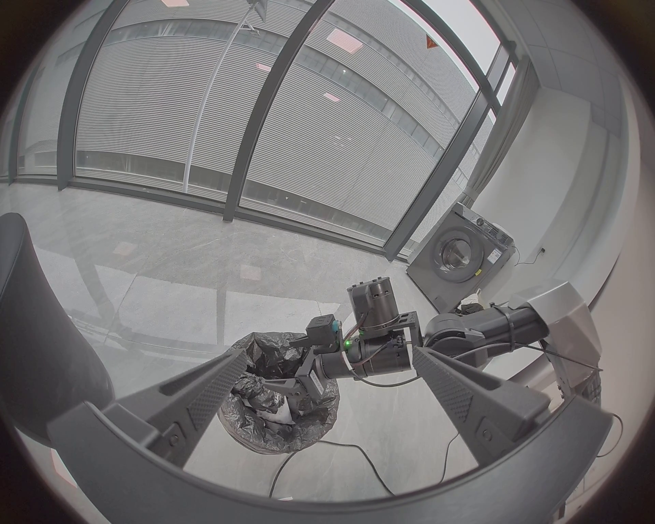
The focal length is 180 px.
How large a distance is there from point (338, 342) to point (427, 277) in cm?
152.3

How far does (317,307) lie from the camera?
0.821 meters

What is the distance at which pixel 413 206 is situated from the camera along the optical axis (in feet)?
5.016

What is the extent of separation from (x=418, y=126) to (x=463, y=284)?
1.288m

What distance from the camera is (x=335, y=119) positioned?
94.0 centimetres

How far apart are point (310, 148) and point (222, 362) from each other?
1245 mm

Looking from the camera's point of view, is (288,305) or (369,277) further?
(369,277)

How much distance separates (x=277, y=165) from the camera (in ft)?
3.441

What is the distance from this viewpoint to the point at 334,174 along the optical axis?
1.189 m

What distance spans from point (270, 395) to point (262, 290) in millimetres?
534

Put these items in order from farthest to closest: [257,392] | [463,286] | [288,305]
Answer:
[463,286] → [288,305] → [257,392]

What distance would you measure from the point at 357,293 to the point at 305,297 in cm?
65.2

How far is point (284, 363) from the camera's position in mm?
330

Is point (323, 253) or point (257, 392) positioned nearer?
point (257, 392)

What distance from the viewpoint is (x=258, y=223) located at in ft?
3.859

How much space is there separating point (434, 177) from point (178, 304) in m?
1.945

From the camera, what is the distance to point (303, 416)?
273 millimetres

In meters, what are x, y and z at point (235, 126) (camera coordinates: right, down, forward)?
(-0.523, -0.781, 0.784)

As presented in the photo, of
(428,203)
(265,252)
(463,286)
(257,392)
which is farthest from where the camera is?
(428,203)

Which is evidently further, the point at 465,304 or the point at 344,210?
the point at 344,210

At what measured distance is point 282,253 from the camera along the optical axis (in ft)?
3.400

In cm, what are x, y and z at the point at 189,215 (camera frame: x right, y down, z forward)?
(-84.2, -29.6, 89.8)

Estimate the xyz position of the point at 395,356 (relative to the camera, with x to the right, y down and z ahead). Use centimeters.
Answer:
(8.4, 11.4, 19.3)
